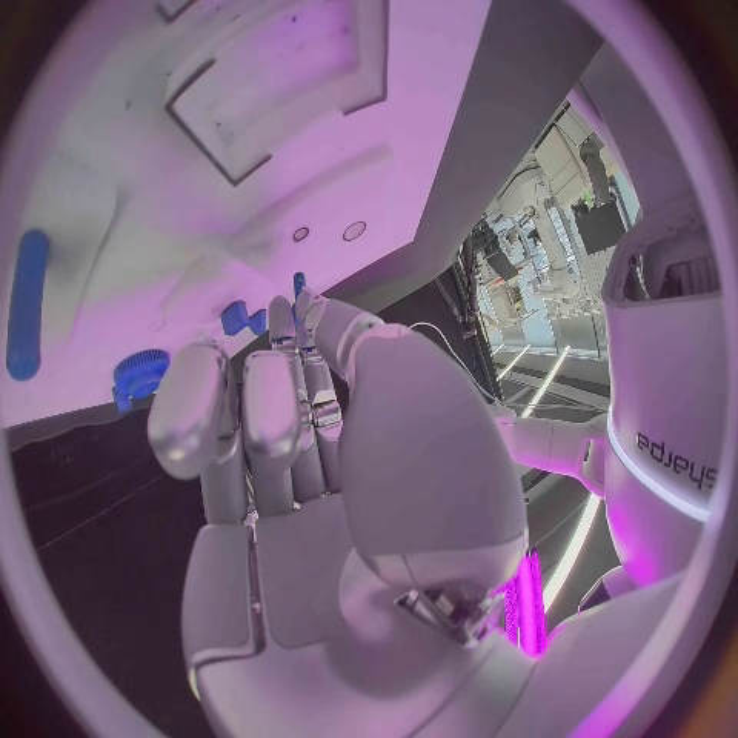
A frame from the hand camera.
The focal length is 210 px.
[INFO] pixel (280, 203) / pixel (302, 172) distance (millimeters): 20
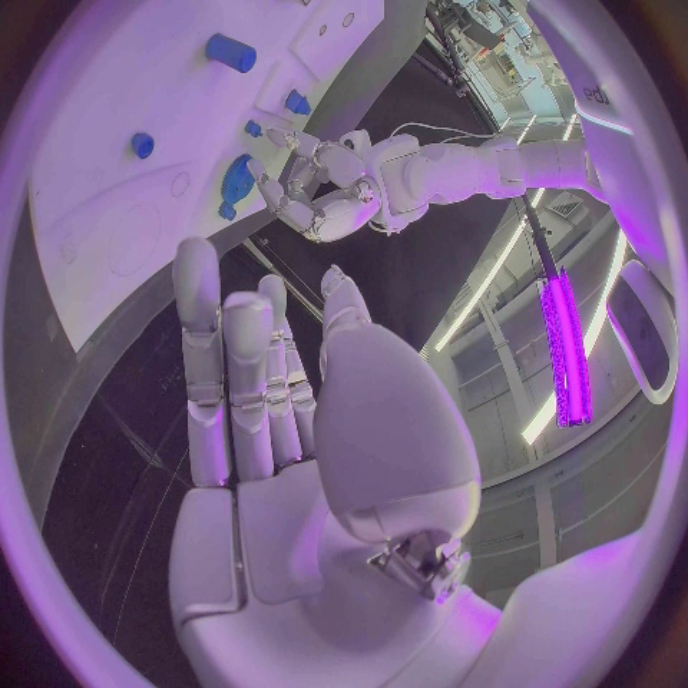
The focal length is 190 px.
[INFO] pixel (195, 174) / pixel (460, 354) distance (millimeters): 3398
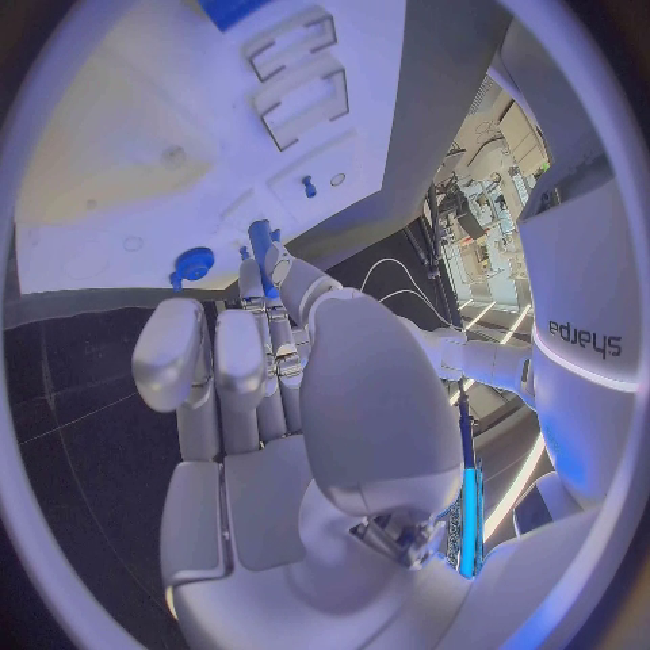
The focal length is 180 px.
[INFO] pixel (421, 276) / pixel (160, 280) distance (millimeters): 840
